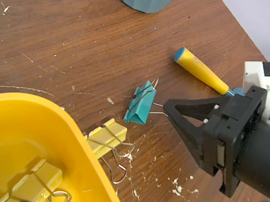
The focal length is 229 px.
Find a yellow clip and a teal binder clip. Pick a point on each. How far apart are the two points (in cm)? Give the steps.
Yellow clip: at (106, 136), depth ~ 24.7 cm
Teal binder clip: at (139, 102), depth ~ 28.8 cm
Difference in the image plane ~ 4.5 cm
Depth difference = 28.8 - 24.7 = 4.1 cm
Distance = sqrt(difference in the image plane**2 + depth difference**2) = sqrt(4.5**2 + 4.1**2) = 6.1 cm
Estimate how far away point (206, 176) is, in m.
0.299
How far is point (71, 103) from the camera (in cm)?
25.9
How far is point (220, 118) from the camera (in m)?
0.200
